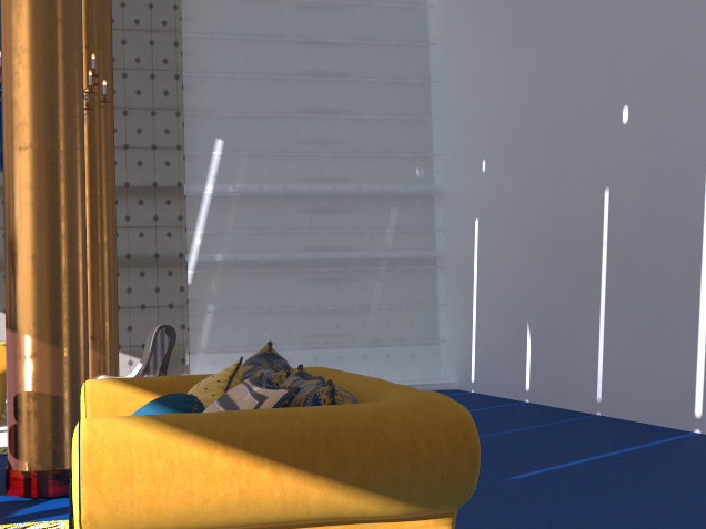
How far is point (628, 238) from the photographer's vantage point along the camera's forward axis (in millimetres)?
9005

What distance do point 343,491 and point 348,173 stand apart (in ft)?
35.0

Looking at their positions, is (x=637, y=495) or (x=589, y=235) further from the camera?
(x=589, y=235)

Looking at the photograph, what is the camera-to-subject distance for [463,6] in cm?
1249

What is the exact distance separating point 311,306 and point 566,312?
12.2 feet

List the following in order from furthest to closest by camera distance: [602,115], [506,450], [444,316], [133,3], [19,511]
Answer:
1. [444,316]
2. [133,3]
3. [602,115]
4. [506,450]
5. [19,511]

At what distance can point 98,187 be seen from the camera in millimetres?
10370

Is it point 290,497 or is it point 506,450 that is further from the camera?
point 506,450

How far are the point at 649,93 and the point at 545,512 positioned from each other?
15.6 feet

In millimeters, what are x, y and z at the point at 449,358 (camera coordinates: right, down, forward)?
(1271, 1254, 13145)

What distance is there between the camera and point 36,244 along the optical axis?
230 inches

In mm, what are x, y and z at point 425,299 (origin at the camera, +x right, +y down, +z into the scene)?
(960, 471, 13112)

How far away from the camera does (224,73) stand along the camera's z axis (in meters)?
12.5

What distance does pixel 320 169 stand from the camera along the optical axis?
42.0ft

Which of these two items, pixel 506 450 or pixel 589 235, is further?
pixel 589 235

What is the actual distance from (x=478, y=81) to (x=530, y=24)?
141 centimetres

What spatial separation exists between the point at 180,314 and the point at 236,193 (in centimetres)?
169

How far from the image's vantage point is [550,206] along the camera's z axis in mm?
10407

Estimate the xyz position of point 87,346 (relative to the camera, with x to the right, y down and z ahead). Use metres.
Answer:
(-1.65, 0.51, 6.05)

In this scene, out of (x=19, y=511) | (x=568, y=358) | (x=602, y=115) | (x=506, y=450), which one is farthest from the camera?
(x=568, y=358)

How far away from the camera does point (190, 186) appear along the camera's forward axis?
12.3 m

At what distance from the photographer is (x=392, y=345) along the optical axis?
12946 millimetres

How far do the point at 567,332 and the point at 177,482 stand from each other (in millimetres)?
8254
